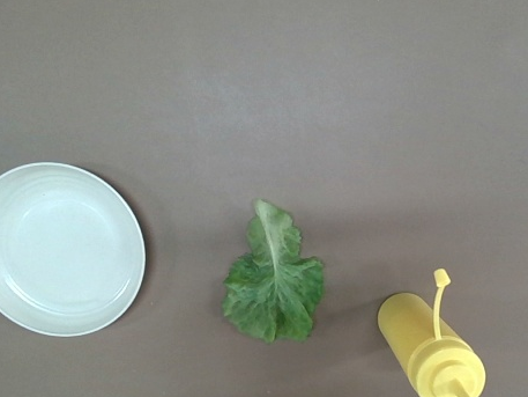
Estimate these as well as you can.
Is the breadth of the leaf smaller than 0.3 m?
yes
